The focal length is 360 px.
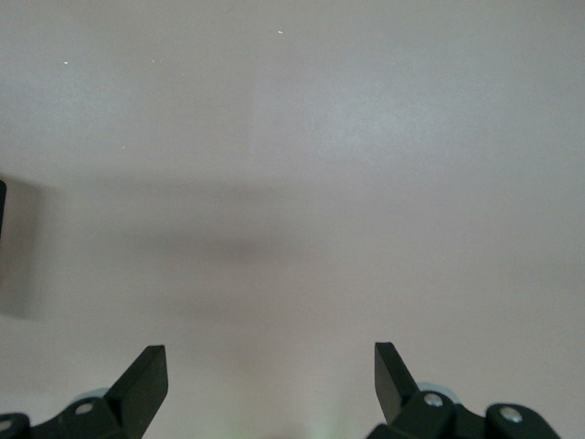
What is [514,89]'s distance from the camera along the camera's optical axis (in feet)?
1.74

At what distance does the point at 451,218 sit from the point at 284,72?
0.35m

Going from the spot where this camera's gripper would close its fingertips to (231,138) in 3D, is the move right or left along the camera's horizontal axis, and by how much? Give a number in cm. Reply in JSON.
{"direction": "left", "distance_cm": 8.9}

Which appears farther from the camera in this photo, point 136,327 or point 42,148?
point 136,327

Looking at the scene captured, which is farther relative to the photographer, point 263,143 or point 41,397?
point 41,397

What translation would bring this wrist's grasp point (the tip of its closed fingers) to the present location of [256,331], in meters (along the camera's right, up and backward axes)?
(-0.057, -0.137, -0.464)

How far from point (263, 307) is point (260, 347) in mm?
78

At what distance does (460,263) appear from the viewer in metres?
0.59

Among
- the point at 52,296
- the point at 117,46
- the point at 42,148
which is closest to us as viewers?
the point at 117,46

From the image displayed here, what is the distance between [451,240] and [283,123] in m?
0.33

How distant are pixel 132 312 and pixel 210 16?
0.51m

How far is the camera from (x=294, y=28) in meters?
0.53

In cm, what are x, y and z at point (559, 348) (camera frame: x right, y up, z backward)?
(46.2, -22.3, -61.1)

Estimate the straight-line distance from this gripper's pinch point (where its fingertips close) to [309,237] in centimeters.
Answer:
42.8

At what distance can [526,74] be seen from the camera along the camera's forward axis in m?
0.53

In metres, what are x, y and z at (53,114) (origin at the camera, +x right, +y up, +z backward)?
(-0.390, 0.171, -0.565)

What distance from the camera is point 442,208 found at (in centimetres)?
57.1

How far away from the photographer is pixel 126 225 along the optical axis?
0.60 meters

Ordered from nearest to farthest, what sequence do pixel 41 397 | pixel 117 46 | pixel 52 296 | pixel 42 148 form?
pixel 117 46 < pixel 42 148 < pixel 52 296 < pixel 41 397

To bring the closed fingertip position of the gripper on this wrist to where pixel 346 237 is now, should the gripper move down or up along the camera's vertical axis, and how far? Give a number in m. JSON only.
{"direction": "up", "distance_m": 0.033}

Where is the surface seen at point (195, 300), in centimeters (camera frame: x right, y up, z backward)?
(-17.5, -14.0, -62.1)

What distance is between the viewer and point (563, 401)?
0.63 meters

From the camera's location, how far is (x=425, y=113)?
1.781 ft

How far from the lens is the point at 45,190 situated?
592 mm

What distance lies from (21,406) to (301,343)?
0.56 metres
